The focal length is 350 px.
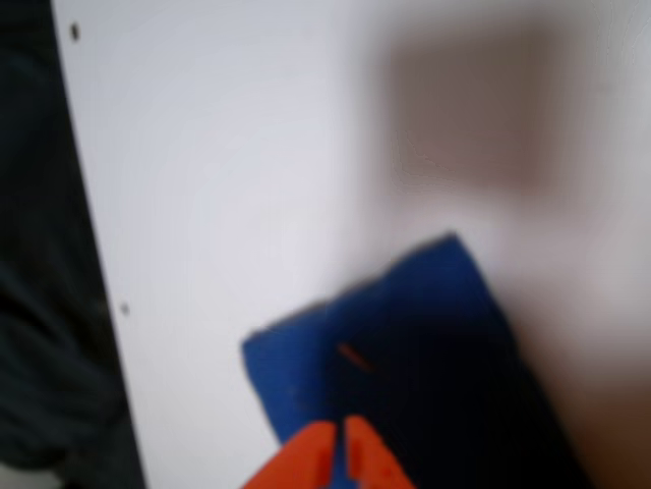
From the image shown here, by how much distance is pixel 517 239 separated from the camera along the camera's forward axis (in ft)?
0.27

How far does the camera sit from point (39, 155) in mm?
276

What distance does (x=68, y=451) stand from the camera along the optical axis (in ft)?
1.47

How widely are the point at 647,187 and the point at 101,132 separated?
20.4cm

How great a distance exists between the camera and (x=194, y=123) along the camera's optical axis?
0.13 meters

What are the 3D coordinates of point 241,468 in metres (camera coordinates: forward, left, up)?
(0.202, 0.047, -0.125)

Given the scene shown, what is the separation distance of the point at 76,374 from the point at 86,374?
0.034 feet

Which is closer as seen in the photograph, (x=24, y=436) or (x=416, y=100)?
(x=416, y=100)

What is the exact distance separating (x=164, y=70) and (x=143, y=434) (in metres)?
0.27

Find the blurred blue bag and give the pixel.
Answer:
(428, 336)

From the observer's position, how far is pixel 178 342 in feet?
0.64

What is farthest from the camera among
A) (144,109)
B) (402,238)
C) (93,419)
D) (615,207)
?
(93,419)

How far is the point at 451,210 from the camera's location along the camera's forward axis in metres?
0.09

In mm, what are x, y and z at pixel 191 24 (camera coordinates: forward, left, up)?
(113, 42, 72)

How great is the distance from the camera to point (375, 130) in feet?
0.30

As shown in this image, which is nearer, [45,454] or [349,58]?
[349,58]

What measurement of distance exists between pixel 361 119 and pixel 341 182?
0.060 ft

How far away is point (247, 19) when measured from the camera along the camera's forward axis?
101mm
